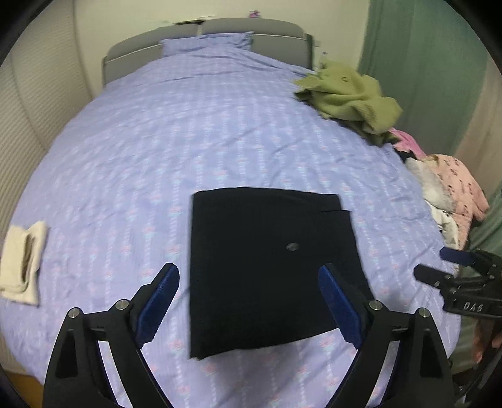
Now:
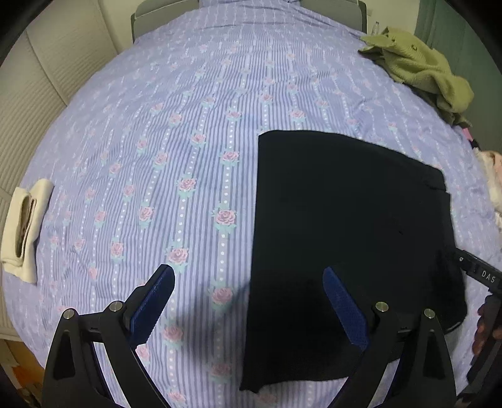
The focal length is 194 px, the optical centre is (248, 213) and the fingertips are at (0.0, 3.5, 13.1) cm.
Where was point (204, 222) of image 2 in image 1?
[161, 252]
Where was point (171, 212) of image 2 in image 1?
[141, 247]
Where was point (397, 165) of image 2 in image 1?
[291, 201]
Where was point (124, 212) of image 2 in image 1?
[111, 248]
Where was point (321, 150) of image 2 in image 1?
[230, 201]
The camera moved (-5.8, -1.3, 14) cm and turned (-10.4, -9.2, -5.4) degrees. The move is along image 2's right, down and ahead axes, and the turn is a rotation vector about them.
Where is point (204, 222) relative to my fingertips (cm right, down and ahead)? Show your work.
In image 1: (161, 252)
Lens distortion: too large to triangulate
Depth: about 21.3 cm
Right of the camera: about -5.0 cm
Down from the camera: about 1.0 cm
Offset = (right, down, depth) - fingertips = (-5.0, 1.0, 21.3) - (0.0, 3.5, 13.1) = (-5.0, -2.5, 8.2) cm
Would the fingertips close on that exact spot? no
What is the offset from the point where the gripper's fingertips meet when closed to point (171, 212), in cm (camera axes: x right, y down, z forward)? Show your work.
In image 1: (141, 247)
Lens distortion: too large to triangulate
Depth: about 21.9 cm
Right of the camera: about -9.2 cm
Down from the camera: about -0.1 cm
Offset = (right, down, depth) - fingertips = (-9.2, -0.1, 21.9) - (0.0, 3.5, 13.1) = (-9.2, -3.6, 8.8) cm
Would the fingertips close on that exact spot? no
